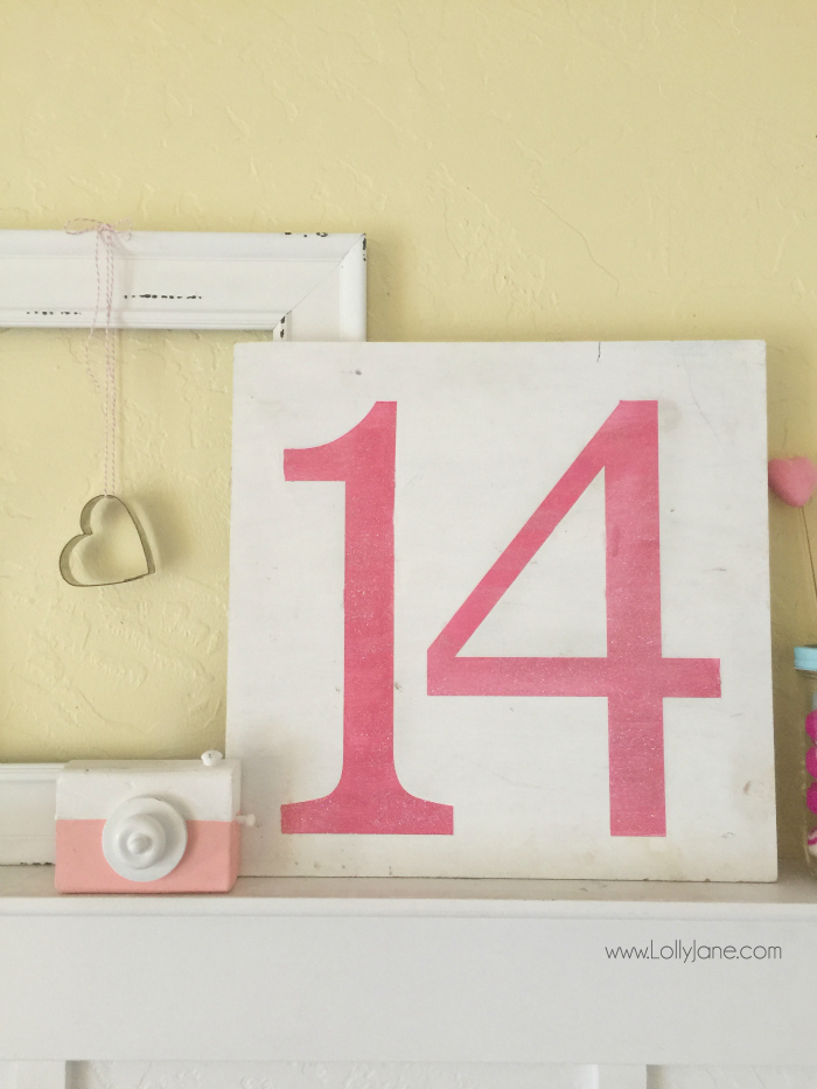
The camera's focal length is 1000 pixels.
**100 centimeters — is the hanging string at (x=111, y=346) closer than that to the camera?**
yep

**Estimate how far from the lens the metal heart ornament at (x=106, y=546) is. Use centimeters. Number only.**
60.2

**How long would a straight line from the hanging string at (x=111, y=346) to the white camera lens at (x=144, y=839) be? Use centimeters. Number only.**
29.1

